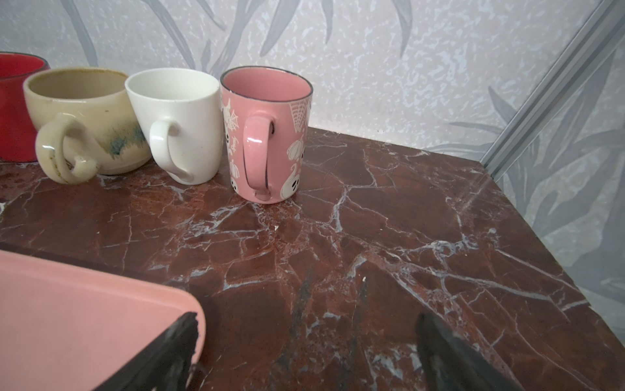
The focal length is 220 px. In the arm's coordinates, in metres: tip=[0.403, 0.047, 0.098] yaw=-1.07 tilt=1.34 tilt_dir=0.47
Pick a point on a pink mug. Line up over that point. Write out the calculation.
Pink mug: at (267, 135)
Spot straight below the gripper: (288, 379)
Error right in the image ≈ -0.034 m
Error up in the image ≈ 0.113 m
Image right, in the arm's axes = (cos(yaw), sin(yaw)) = (cos(-1.07), sin(-1.07)) = (0.480, -0.877)
Image up, in the arm's axes = (-sin(yaw), cos(yaw)) = (0.877, 0.480)
Move = error right × image right + error up × image up = -0.034 × (0.480, -0.877) + 0.113 × (0.877, 0.480) = (0.083, 0.084) m
Target = tip + move = (0.403, 0.047) + (0.083, 0.084) = (0.486, 0.131) m
Length of the move = √(0.083² + 0.084²) = 0.118 m
Lined up to begin with (within 0.02 m)? 0.118 ≥ 0.02, so no
